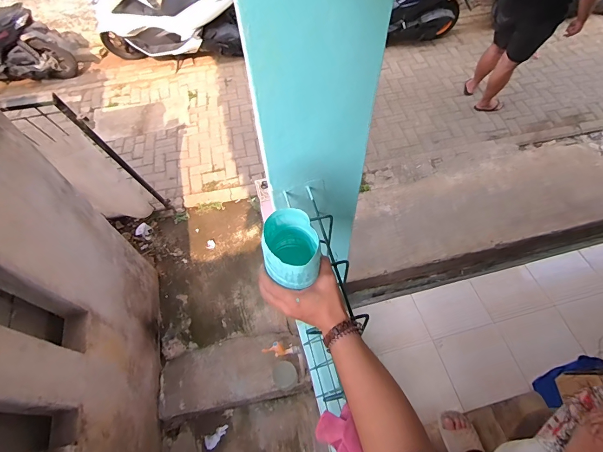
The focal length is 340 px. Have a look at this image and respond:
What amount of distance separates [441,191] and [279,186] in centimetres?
236.2

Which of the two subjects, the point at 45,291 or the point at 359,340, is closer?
the point at 359,340

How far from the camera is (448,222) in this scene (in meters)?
2.557

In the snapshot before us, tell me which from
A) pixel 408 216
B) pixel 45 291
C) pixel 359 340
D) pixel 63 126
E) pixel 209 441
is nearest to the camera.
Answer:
pixel 359 340

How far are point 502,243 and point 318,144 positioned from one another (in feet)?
7.844

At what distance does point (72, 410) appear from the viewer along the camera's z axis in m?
1.383

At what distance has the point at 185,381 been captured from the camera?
7.300 ft

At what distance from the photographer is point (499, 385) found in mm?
2004

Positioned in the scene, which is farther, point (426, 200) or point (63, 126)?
point (426, 200)

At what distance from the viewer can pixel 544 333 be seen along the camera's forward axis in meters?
2.161

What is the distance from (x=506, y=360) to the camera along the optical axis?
2.077 m

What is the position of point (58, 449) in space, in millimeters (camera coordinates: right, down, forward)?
(-946, 874, 1316)

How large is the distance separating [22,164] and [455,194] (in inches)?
106.82

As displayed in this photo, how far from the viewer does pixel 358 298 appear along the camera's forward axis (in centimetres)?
235.0

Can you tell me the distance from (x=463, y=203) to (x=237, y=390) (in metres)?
2.128

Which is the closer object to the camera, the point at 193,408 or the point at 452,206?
the point at 193,408

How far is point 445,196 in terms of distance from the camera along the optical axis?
8.754 ft

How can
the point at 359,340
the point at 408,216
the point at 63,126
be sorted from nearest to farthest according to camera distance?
1. the point at 359,340
2. the point at 63,126
3. the point at 408,216

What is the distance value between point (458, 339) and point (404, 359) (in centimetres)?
35.8

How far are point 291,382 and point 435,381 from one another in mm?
868

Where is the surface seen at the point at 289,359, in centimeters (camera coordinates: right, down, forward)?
(-7.3, 82.2, 207.0)

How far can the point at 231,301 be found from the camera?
98.94 inches

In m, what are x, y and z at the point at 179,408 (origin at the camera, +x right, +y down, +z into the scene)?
(-0.761, 1.138, 2.107)
